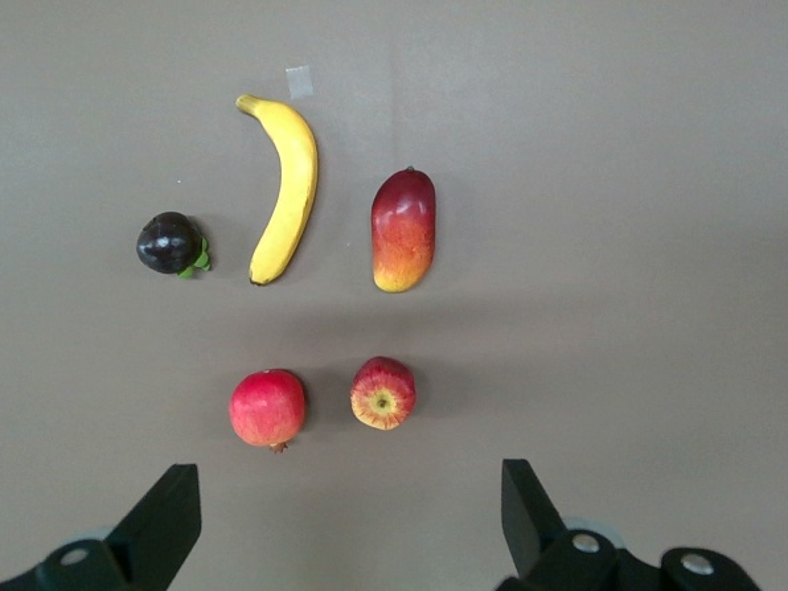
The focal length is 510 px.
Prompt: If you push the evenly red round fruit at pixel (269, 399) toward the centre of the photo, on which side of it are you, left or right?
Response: left

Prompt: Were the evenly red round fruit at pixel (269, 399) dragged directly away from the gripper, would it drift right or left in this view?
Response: left

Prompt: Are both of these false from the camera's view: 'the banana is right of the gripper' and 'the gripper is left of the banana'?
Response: yes

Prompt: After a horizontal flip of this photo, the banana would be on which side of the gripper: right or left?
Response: right

